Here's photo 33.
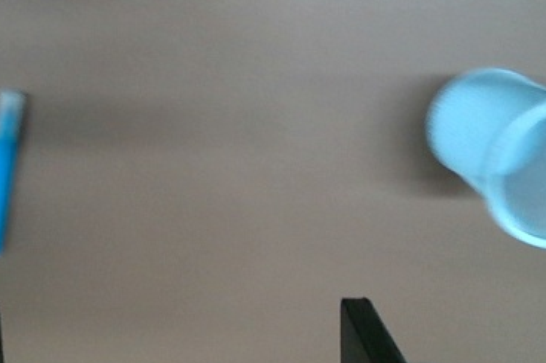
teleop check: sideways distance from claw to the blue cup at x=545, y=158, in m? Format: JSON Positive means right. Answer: {"right_m": 0.239}
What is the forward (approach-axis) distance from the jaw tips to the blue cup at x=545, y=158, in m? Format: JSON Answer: {"result_m": 0.221}
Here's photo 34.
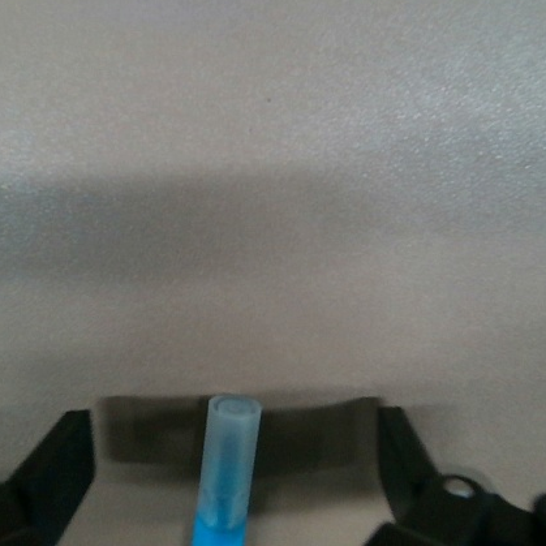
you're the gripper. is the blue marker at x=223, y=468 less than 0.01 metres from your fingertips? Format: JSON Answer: {"result": false}
